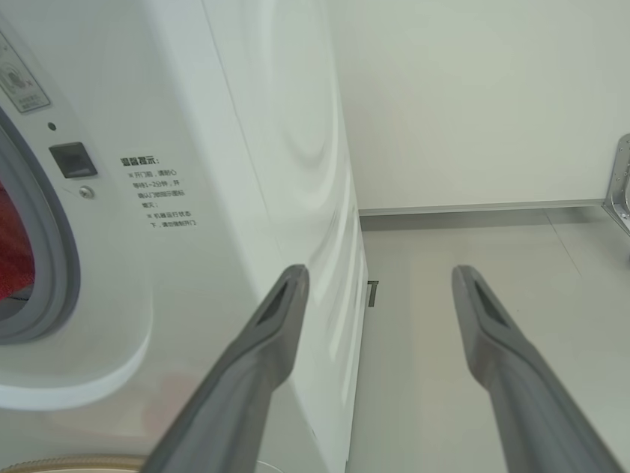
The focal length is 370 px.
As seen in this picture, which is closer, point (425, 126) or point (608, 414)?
point (608, 414)

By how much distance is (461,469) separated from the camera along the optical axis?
0.456 m

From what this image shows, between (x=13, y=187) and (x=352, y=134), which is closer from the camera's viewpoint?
(x=13, y=187)

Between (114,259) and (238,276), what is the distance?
0.101 m

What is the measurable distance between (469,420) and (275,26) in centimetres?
54.9

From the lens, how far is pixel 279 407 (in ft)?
1.105

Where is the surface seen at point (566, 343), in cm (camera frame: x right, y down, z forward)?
(43.2, 18.5, 57.7)

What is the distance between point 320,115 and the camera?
1.483 feet

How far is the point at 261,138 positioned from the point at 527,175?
750mm

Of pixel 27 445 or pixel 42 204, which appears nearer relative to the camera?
pixel 42 204

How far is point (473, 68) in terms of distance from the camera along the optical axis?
0.702 meters

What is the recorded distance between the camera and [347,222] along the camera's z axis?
0.592 m

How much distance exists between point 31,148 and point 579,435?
298mm

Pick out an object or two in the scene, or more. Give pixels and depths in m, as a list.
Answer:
- white panel (486,85): 0.715 m

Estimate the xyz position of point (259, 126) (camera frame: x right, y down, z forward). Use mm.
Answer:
(-39, -79, 274)

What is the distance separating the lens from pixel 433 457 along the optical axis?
18.79 inches

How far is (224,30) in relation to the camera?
0.754 ft

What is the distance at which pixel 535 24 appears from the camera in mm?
636
